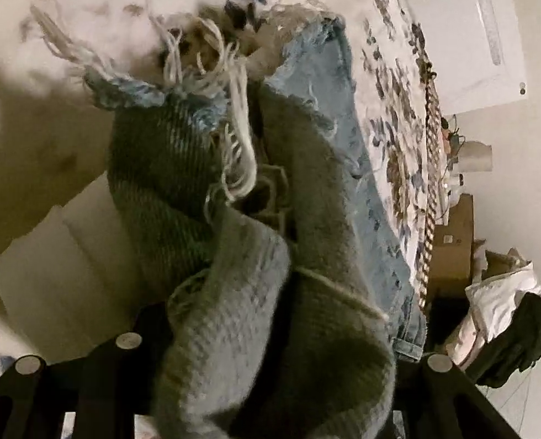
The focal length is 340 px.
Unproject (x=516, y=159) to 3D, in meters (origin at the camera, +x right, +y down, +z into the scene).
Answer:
(1.495, -0.310, 1.613)

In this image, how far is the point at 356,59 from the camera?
1.689 ft

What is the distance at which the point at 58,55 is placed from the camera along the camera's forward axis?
0.16m

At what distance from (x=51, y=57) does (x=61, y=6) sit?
3.8 cm

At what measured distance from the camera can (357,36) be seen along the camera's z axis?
1.754ft

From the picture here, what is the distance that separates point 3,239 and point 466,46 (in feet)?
5.80

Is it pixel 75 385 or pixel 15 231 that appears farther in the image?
pixel 15 231

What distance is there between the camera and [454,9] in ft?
3.79

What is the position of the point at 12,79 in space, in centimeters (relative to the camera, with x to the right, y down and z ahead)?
(-14.4, -7.7, 13.7)

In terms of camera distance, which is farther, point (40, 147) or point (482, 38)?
point (482, 38)

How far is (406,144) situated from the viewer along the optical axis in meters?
0.74

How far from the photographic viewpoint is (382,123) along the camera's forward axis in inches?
23.49

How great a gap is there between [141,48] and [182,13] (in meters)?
0.06

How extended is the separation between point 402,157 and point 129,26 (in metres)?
0.64

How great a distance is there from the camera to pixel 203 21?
238mm

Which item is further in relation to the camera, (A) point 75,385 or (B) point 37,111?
(B) point 37,111

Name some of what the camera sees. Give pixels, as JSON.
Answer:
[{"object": "jeans", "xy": [244, 255]}]

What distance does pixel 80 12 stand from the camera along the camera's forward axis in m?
0.16
